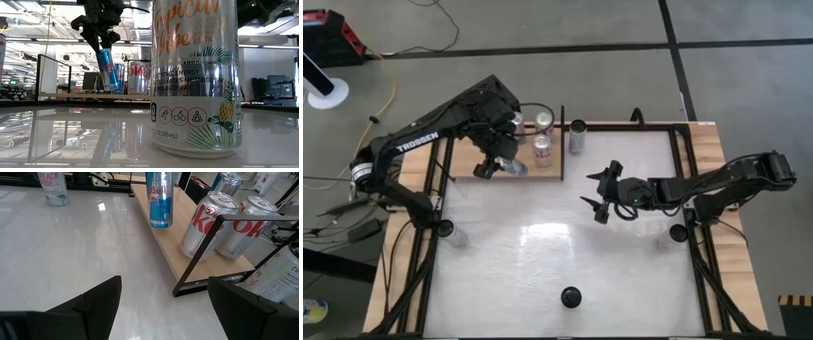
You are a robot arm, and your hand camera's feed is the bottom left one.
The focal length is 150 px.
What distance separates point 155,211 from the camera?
1.052ft

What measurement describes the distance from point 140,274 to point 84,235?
17.9 cm

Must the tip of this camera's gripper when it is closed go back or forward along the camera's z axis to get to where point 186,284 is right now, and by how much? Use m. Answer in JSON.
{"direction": "forward", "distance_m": 0.173}

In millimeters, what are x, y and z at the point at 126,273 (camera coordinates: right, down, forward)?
(-51, 35, 324)

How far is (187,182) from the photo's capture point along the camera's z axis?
2.135 metres

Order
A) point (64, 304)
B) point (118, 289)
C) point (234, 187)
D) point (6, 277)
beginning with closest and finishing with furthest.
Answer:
point (64, 304) → point (118, 289) → point (6, 277) → point (234, 187)

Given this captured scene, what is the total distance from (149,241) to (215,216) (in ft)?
0.672

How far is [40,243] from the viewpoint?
331 millimetres

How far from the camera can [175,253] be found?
12.81 inches

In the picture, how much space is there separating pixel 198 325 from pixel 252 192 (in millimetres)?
3928

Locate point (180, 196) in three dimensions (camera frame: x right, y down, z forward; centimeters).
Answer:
(11.0, -21.8, 55.1)

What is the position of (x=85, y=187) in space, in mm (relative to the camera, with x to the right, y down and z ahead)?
(-228, -244, 532)

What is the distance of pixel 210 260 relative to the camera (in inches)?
13.05

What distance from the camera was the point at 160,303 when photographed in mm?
290

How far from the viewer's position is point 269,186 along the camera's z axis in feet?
10.000

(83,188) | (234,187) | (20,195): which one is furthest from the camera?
(83,188)

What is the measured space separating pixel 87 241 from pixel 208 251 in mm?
277

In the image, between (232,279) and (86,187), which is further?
(86,187)

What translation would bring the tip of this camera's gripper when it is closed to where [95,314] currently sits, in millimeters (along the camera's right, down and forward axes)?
(-35, 7, -42)

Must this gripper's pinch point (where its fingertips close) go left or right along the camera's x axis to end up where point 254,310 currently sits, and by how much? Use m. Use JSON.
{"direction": "right", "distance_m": 0.034}

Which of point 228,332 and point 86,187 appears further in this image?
point 86,187

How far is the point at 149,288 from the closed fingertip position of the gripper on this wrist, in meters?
0.205

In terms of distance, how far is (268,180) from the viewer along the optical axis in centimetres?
304.6

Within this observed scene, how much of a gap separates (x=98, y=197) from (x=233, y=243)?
449 mm

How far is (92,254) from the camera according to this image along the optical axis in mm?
341

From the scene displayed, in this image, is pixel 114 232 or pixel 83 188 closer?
pixel 114 232

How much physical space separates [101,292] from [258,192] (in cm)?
422.5
